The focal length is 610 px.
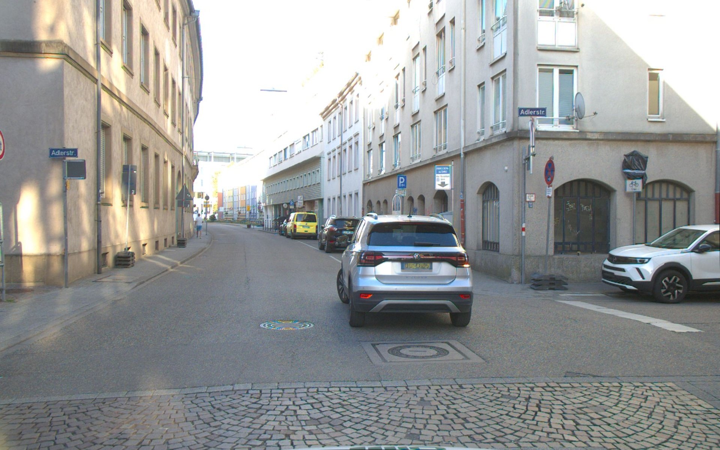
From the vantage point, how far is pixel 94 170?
632 inches

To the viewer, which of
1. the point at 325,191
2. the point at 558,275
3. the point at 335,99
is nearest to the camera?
the point at 558,275

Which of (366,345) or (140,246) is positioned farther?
(140,246)

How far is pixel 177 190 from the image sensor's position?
32.8 metres

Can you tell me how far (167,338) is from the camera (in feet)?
26.0

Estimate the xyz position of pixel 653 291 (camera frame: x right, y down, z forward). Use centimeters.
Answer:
(594, 138, 1252)

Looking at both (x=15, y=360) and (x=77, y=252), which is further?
(x=77, y=252)

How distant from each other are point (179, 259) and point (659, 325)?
58.0 ft

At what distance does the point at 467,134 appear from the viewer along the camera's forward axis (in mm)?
18851

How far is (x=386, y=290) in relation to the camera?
7.91 m

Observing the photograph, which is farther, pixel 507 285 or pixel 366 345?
pixel 507 285

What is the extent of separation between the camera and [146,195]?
928 inches

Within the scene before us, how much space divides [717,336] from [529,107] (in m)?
6.76

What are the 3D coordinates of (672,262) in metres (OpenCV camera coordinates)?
(6.29, 0.80, 12.43)

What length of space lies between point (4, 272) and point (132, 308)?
16.1ft

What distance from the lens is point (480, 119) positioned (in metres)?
17.9

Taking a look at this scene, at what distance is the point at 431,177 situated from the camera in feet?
74.4

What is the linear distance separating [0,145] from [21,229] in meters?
2.72

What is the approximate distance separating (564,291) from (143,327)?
925 cm

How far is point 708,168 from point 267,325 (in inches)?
512

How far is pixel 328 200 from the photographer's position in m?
50.0

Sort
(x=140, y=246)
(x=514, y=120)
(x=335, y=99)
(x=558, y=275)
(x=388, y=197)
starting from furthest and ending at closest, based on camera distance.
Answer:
(x=335, y=99) → (x=388, y=197) → (x=140, y=246) → (x=514, y=120) → (x=558, y=275)

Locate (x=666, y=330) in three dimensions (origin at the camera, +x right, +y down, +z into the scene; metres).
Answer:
(4.28, 1.48, 8.62)
